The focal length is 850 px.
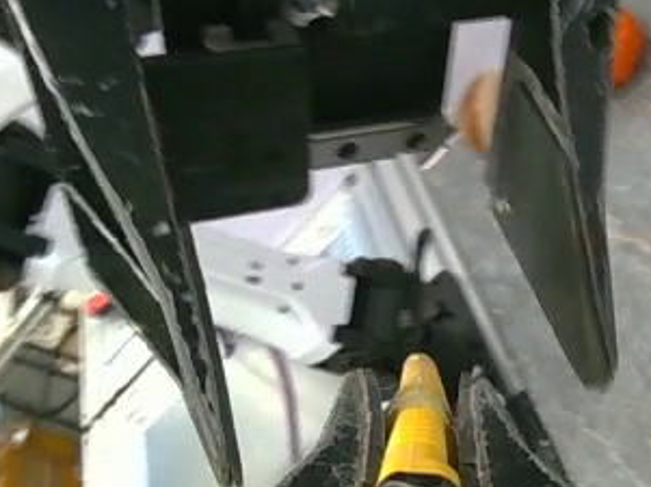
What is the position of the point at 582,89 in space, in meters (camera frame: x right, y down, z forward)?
(0.057, -0.034, 0.183)

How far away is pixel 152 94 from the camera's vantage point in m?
0.197

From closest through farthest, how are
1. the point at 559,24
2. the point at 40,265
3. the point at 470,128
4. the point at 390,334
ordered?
the point at 559,24 < the point at 40,265 < the point at 390,334 < the point at 470,128

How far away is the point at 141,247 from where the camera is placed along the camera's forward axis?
0.548 ft

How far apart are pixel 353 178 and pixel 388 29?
2.319 ft

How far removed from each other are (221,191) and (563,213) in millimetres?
87

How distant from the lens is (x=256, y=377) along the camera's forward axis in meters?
0.888

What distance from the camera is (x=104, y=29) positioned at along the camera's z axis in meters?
0.161

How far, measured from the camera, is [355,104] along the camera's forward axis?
22.7cm

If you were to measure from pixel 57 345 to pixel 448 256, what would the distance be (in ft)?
7.250

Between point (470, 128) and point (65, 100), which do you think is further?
point (470, 128)

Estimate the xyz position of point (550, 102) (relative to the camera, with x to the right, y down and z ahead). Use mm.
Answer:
(51, -32, 188)

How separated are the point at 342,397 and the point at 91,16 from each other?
8.3 cm

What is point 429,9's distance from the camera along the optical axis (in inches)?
7.82

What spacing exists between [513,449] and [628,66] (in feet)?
2.018

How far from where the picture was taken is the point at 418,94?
231mm

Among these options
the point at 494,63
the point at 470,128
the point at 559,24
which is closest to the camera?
the point at 559,24

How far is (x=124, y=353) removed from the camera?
111.1 cm

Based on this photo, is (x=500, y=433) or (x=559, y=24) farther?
(x=559, y=24)

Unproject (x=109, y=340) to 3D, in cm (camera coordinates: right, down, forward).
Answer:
(-28.3, 13.1, 116.5)

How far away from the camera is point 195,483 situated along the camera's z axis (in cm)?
87.7

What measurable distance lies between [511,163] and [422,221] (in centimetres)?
57.8
